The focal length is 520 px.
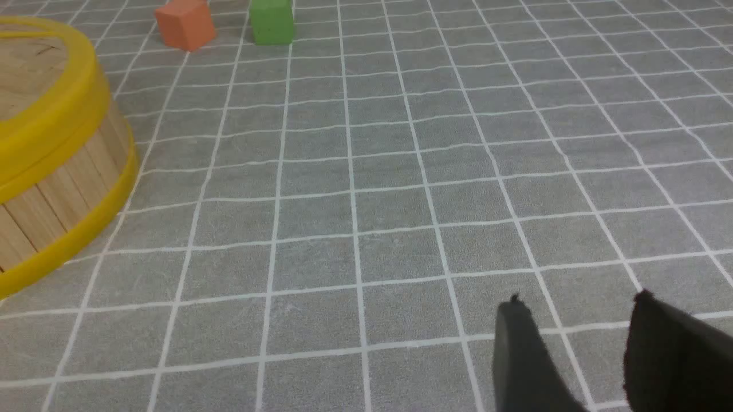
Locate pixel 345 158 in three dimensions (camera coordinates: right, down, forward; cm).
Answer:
(-2.3, -4.1, 37.1)

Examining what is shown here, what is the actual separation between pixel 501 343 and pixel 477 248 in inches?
8.18

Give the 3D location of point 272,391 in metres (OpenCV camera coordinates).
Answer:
(-0.048, 0.081, 0.241)

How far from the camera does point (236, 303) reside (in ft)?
0.916

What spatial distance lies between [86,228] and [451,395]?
0.772 ft

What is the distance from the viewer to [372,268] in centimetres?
29.3

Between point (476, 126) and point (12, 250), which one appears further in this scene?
point (476, 126)

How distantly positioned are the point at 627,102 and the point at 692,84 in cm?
6.4

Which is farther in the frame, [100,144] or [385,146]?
[385,146]

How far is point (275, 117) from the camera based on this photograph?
41.6 cm

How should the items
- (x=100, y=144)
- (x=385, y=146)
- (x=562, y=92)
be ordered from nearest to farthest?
1. (x=100, y=144)
2. (x=385, y=146)
3. (x=562, y=92)

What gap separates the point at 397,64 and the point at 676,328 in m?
0.410

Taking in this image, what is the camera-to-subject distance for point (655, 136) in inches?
14.63

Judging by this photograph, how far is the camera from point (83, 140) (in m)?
0.304

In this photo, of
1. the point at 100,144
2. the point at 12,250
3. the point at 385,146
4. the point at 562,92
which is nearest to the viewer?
the point at 12,250

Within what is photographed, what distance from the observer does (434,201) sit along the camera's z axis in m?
0.332

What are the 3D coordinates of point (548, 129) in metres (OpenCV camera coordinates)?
(0.126, -0.064, 0.385)

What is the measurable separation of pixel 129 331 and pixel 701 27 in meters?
0.546

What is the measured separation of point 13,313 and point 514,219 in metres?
0.287

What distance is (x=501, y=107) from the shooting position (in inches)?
16.14

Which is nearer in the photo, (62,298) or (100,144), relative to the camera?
(62,298)

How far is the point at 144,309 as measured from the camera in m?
0.279

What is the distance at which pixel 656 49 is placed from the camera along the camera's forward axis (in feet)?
1.535
